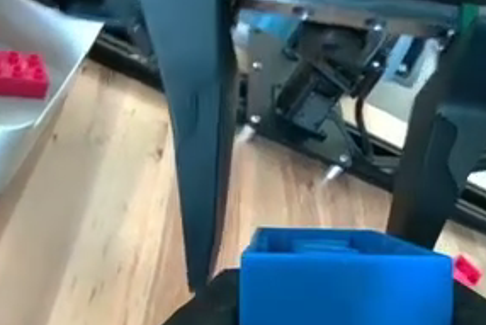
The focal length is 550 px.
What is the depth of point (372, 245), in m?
0.130
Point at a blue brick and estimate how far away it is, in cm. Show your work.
Position in the image: (347, 291)
Edges: (239, 314), (450, 317)
Apparent size = √((450 - 239)² + (317 - 314)²) = 211 px
Real size ≈ 3.3 cm
Distance from the camera = focal length × real size / apparent size = 550 × 3.3 / 211 = 8.6 cm
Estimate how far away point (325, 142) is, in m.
0.603
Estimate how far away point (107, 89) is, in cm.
50.9
